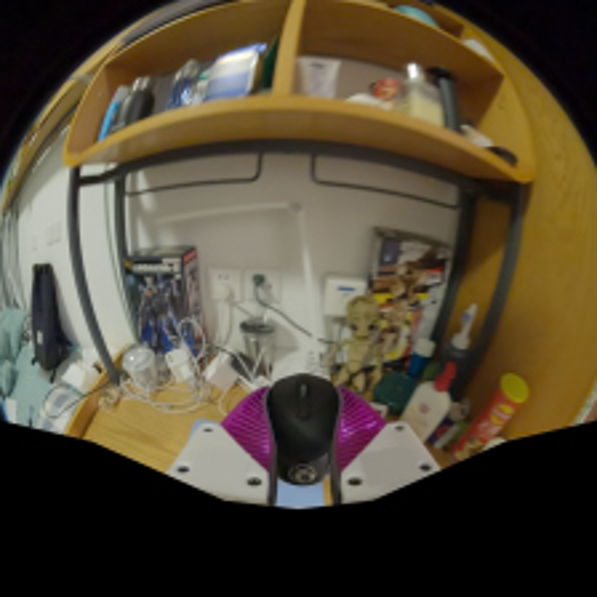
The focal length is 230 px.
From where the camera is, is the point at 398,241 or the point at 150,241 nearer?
the point at 398,241

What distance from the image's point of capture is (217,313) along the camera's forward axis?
0.60 m

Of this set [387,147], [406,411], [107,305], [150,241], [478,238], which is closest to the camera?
[387,147]

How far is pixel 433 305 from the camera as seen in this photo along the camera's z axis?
0.50m

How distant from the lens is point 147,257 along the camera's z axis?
45.4cm

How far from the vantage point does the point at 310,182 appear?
0.46m

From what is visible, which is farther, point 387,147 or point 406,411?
point 406,411

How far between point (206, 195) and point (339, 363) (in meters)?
0.51

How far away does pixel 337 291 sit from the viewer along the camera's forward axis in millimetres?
515

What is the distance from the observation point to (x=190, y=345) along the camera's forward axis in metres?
0.56

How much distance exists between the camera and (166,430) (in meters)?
0.37

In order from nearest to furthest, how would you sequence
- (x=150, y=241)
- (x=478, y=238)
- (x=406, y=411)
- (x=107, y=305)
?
1. (x=406, y=411)
2. (x=478, y=238)
3. (x=150, y=241)
4. (x=107, y=305)

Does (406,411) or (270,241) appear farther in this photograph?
(270,241)

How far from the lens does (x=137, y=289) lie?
1.595ft

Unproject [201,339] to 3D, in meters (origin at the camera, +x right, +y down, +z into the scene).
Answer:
(-0.264, 0.113, 0.585)

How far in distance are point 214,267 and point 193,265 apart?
0.06m

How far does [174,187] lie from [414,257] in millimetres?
509

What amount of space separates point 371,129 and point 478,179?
0.28 m

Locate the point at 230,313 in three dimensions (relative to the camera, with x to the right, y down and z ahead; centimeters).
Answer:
(-18.2, 4.1, 60.2)

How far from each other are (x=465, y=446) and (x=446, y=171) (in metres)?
0.53

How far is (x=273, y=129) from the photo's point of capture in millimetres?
264

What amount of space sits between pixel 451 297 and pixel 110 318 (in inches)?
42.52

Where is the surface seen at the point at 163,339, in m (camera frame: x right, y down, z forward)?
(-0.366, 0.114, 0.550)
